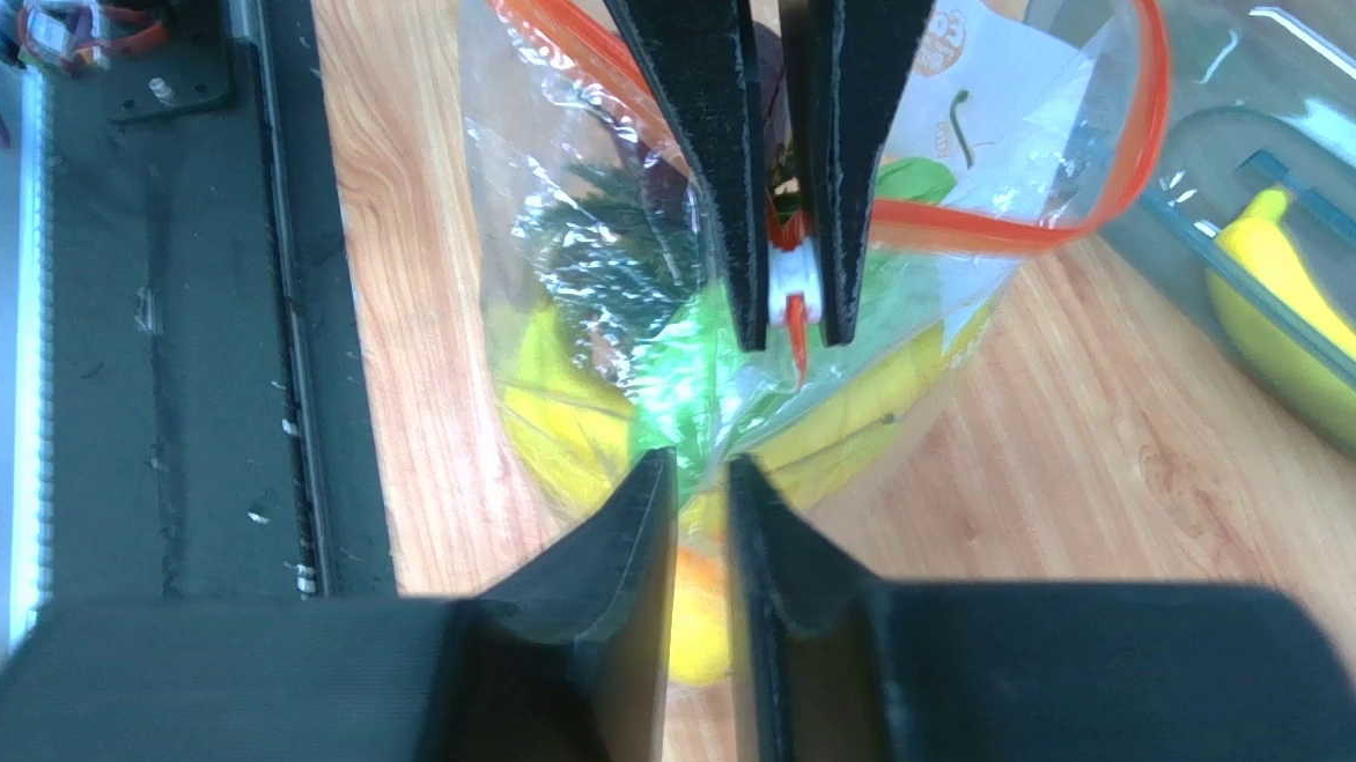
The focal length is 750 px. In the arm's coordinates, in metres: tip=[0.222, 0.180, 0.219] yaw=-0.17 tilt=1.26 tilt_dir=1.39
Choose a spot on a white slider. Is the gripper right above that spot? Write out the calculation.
White slider: pixel (793, 265)
Where the gripper would land: (695, 474)
Gap right in the picture ≈ 0.016 m
Gap up in the picture ≈ 0.028 m
Picture right, in the arm's axes = (cos(yaw), sin(yaw)) = (cos(-0.17), sin(-0.17)) = (0.986, -0.169)
Picture up, in the arm's axes = (-sin(yaw), cos(yaw)) = (0.169, 0.986)
Move = gap right × picture right + gap up × picture up = 0.016 × (0.986, -0.169) + 0.028 × (0.169, 0.986) = (0.021, 0.025) m
Goal = tip + move = (0.222, 0.180) + (0.021, 0.025) = (0.243, 0.205) m
Length of the move = √(0.021² + 0.025²) = 0.033 m
Lined up (within 0.02 m)? 0.033 ≥ 0.02, so no
